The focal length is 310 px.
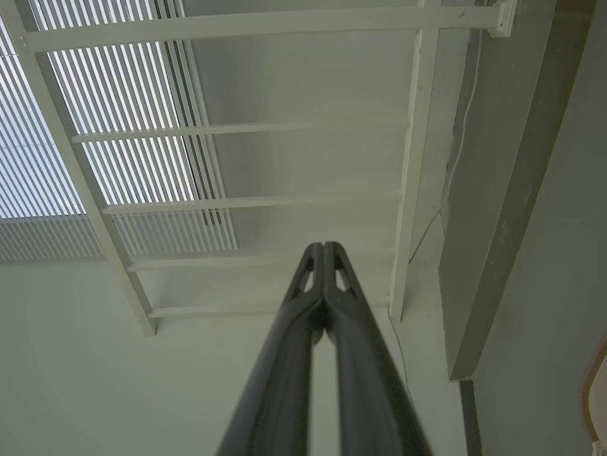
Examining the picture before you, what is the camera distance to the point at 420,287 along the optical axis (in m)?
1.058

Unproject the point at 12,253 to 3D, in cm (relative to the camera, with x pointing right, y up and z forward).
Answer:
(-114.8, -10.1, 121.5)

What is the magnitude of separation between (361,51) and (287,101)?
0.249 m

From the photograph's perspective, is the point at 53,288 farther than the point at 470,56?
Yes

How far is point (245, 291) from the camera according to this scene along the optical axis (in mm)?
1079

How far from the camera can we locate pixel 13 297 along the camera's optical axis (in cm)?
115.2

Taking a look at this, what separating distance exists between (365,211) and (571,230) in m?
0.609

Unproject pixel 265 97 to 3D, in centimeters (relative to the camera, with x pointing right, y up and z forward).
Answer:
(-11.0, 38.4, 91.0)

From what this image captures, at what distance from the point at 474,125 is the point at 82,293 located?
139.4cm

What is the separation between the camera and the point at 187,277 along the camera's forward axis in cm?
110.0

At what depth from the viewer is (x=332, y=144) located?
0.987 meters

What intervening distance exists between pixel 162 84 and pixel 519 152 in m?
0.817

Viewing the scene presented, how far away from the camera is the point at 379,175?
1036 mm

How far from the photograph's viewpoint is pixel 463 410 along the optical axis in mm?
970

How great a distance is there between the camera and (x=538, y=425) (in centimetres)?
66.4

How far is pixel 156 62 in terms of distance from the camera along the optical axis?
2.422 ft

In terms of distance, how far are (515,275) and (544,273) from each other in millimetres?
104

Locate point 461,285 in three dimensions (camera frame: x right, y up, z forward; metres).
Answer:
(0.459, -0.169, 0.883)

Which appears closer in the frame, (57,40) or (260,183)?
(57,40)

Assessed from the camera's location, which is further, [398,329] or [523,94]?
[398,329]

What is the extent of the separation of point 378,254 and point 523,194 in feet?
1.704
